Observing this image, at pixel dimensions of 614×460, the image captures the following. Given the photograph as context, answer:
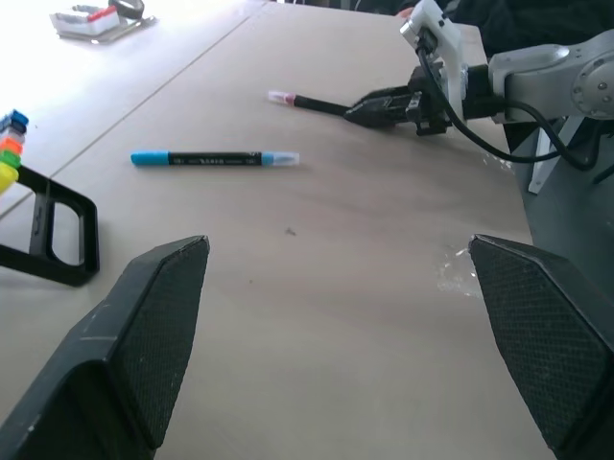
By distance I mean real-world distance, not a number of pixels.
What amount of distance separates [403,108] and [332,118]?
7.4cm

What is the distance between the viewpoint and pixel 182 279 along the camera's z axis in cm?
8.2

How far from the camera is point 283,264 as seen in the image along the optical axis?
252 millimetres

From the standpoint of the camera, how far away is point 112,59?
18.97 inches

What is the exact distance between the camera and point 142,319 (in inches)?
2.52

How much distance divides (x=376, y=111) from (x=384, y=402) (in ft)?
0.92

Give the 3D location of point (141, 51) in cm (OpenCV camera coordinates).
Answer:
(-22.4, -24.5, 50.7)

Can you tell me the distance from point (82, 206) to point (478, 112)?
333mm

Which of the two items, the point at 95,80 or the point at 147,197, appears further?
the point at 95,80

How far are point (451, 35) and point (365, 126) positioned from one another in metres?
0.11

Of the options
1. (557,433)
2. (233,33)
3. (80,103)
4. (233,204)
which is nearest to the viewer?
(557,433)

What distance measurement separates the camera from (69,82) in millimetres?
431

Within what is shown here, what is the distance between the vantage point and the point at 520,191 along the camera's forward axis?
345mm

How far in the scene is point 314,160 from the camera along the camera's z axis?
1.107 ft

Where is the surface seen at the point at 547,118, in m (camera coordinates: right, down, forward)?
(0.205, -0.098, 0.323)

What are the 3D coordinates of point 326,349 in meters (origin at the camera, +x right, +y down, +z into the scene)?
(0.010, 0.064, 0.208)

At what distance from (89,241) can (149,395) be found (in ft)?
0.71

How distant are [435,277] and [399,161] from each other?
5.28 inches

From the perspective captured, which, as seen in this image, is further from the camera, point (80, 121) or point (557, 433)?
point (80, 121)

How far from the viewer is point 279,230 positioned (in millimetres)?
275

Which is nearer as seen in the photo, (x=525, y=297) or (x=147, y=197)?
(x=525, y=297)

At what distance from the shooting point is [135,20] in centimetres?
57.0

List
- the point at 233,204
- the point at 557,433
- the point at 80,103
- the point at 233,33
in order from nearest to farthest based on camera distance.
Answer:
the point at 557,433 → the point at 233,204 → the point at 80,103 → the point at 233,33
